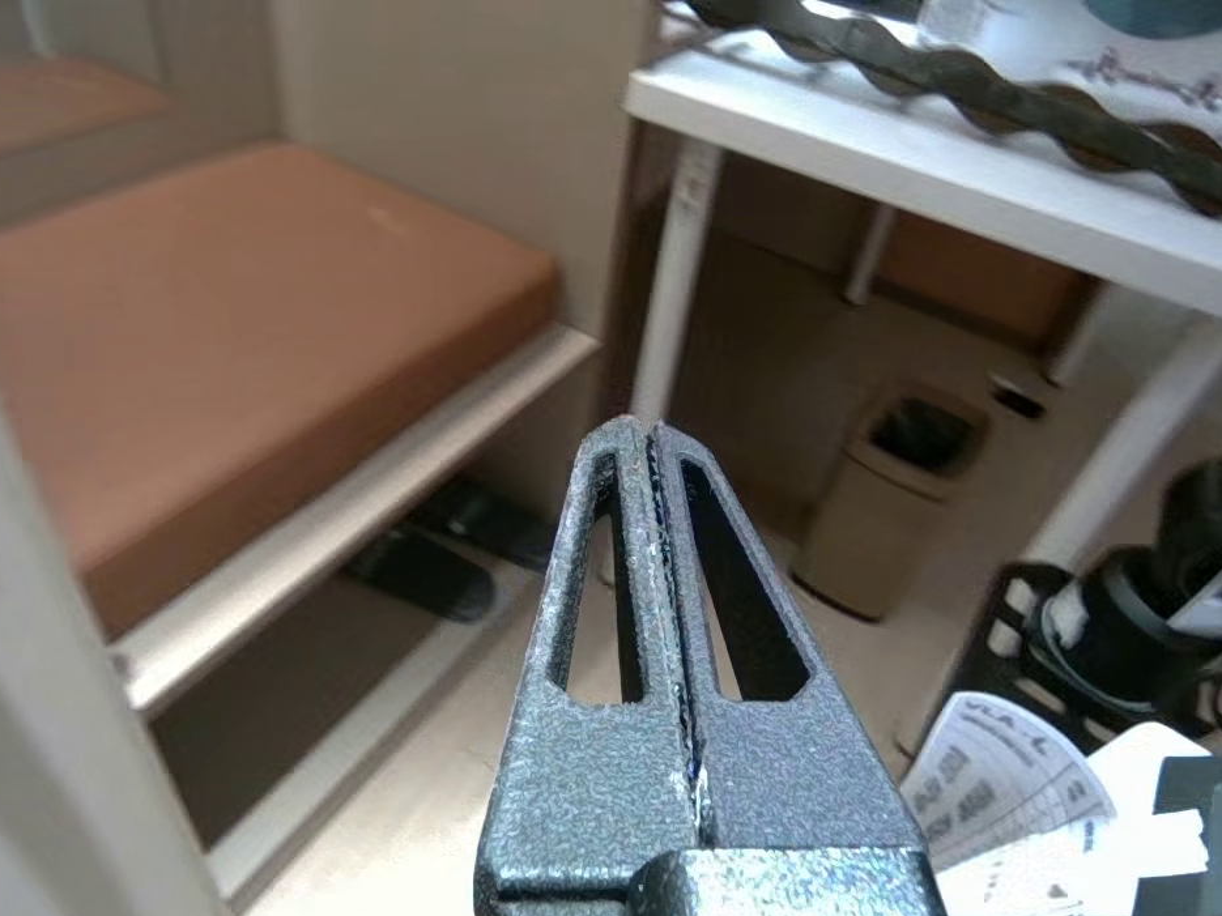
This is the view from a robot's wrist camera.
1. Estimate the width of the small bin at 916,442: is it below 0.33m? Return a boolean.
true
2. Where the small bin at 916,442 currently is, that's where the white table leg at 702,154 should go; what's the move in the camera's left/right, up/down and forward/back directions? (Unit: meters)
0.367m right, 0.254m down, 0.392m forward
